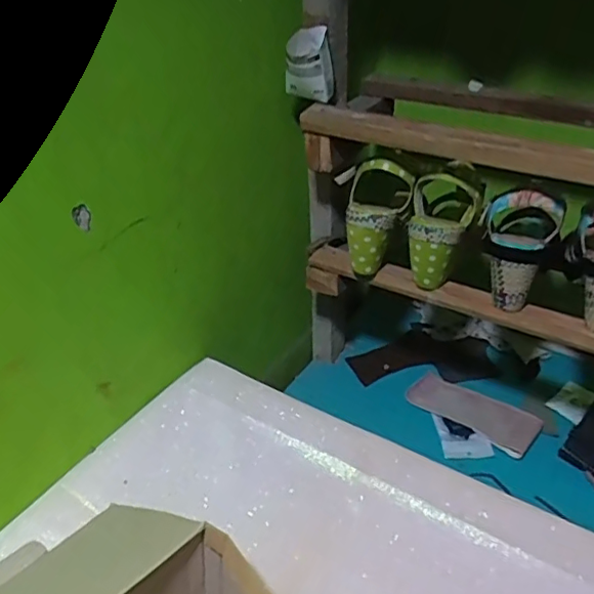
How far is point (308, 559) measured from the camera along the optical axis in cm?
57.5

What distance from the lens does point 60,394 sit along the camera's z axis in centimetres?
60.9

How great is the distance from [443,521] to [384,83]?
530 mm

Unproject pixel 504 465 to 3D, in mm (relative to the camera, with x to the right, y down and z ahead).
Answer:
(279, 226, 809)

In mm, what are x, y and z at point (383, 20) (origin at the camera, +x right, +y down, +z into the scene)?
(119, -379, 828)

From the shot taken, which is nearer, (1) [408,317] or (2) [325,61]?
(2) [325,61]

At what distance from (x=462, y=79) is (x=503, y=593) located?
56.6 centimetres

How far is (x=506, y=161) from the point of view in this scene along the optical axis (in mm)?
587

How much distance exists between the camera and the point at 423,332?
1023 mm

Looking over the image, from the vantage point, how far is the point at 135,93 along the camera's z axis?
0.590 metres

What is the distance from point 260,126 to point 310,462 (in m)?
0.401

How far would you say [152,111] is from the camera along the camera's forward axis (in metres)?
0.614

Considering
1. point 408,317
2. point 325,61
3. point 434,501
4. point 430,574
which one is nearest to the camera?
point 430,574

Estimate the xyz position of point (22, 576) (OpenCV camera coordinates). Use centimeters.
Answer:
(-24.9, 25.3, 54.6)

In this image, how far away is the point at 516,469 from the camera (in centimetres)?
80.4

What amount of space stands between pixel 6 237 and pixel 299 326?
53.6 cm

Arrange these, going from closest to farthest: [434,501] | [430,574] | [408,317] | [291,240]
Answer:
[430,574], [434,501], [291,240], [408,317]

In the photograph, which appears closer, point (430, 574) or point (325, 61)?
point (430, 574)

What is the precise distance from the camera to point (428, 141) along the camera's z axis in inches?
23.89

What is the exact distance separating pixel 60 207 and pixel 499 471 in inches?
24.91

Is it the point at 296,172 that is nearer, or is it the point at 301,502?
the point at 301,502

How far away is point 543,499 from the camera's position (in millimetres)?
776

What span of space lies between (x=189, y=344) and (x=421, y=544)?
1.251ft
